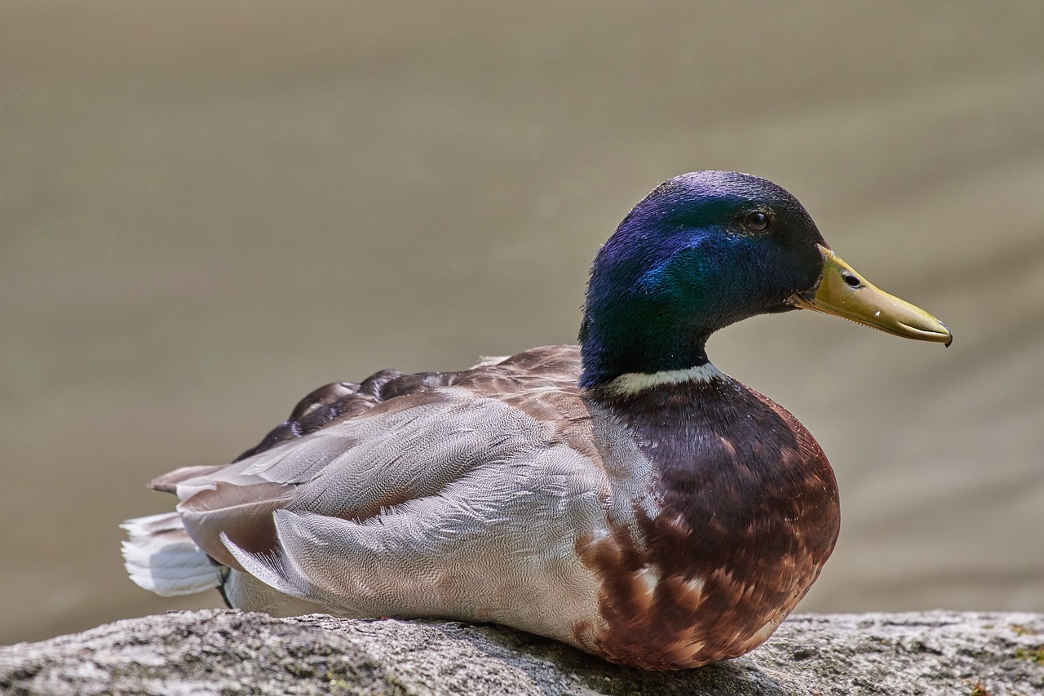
From where the picture was taken, the mallard duck is about 57 cm away.
